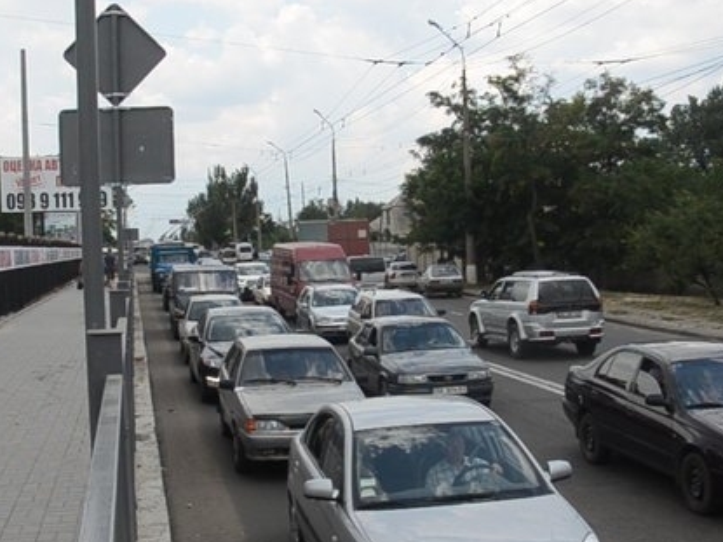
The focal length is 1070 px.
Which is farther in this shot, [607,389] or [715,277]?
[715,277]

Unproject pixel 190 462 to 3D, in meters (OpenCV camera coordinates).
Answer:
(-1.88, 2.11, 11.72)

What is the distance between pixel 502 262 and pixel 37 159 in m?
34.6

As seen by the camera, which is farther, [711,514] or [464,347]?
[464,347]

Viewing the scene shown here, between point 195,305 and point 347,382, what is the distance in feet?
35.4

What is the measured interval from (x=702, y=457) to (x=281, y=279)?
91.4 ft

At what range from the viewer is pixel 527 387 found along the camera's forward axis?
17260 mm

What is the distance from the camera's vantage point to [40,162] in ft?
228

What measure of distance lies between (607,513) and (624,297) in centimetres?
3242

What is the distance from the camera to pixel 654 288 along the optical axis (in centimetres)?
4900

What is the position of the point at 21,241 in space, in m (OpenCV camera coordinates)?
(-14.09, -1.23, 44.23)

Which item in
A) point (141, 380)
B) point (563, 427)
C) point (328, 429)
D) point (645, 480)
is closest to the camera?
point (328, 429)

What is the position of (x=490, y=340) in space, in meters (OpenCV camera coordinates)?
(2.81, 1.52, 23.40)

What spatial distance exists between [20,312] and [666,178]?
3019 cm

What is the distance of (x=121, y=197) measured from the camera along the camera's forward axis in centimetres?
2564

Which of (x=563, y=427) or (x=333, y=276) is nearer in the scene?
(x=563, y=427)

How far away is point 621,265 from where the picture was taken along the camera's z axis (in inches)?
1960

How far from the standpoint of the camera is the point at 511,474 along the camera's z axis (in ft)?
22.6

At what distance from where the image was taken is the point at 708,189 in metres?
52.5

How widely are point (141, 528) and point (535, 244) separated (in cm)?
4172

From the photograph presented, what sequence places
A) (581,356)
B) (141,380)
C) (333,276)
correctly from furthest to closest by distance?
(333,276) → (581,356) → (141,380)

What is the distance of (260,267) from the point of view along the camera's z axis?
5213 centimetres

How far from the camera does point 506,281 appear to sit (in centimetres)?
2352
